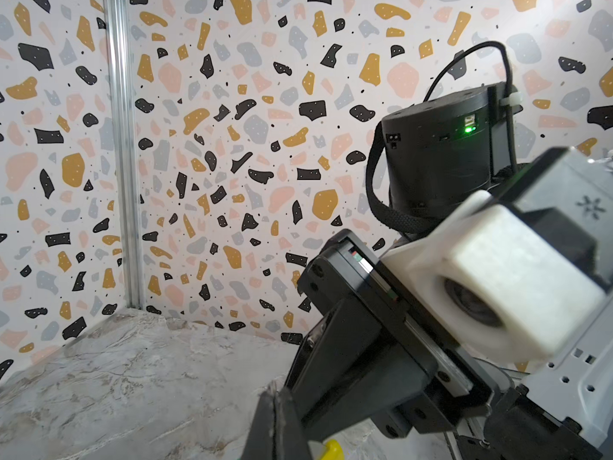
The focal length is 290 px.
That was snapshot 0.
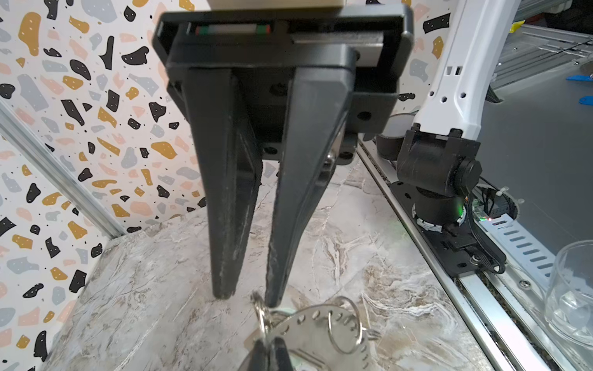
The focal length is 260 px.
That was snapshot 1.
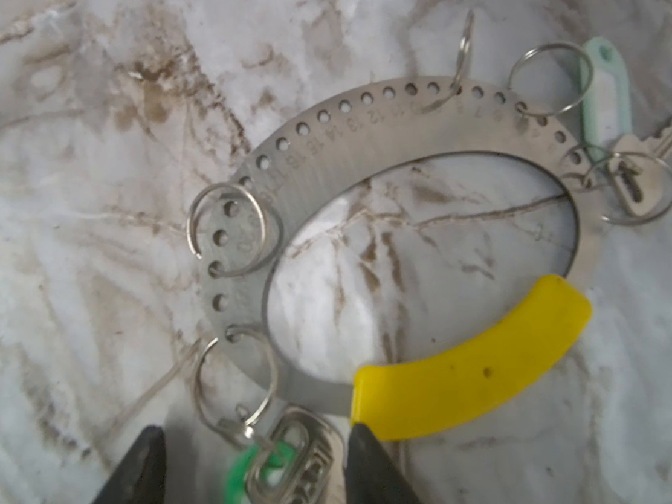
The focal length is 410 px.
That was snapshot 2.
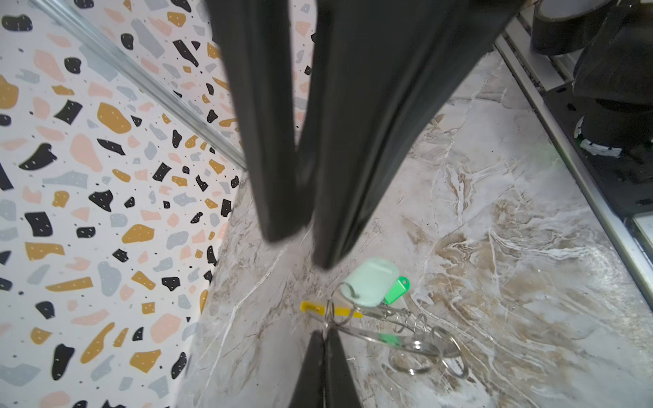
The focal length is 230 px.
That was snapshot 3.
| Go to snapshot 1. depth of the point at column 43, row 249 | 52.8 centimeters |
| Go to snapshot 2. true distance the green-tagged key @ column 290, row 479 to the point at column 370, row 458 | 3.1 centimeters |
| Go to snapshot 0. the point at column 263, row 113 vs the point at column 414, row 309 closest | The point at column 414, row 309 |
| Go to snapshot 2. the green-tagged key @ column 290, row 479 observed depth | 10.7 centimeters |
